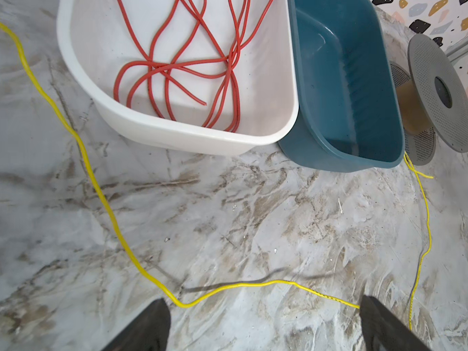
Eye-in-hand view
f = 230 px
Could you check if the white oblong plastic tray located at (271, 100) is to the left or right of the dark blue oblong plastic tray located at (346, 135) in this image? Format: JSON
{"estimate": "left"}
In the camera frame, which vertical direction should the end effector take to reach the white oblong plastic tray located at (271, 100): down or up? Format: JSON
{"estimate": "up"}
